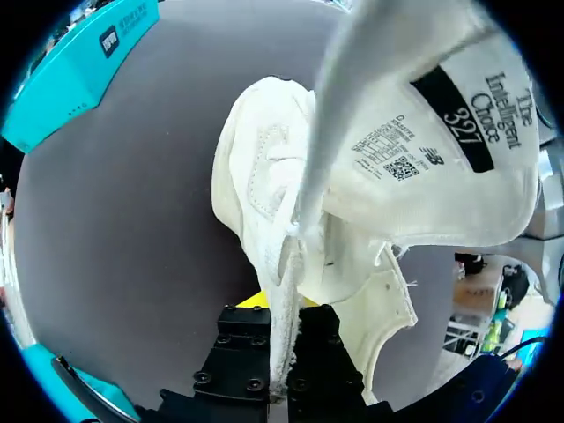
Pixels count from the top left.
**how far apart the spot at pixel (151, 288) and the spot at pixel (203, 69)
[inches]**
11.2 inches or so.

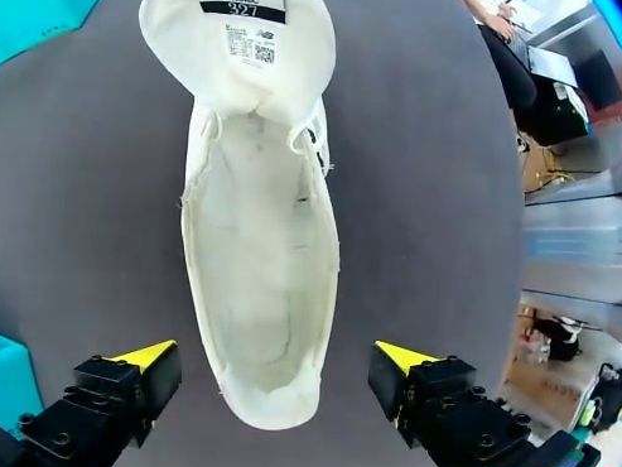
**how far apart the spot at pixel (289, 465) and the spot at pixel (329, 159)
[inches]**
12.8 inches or so.

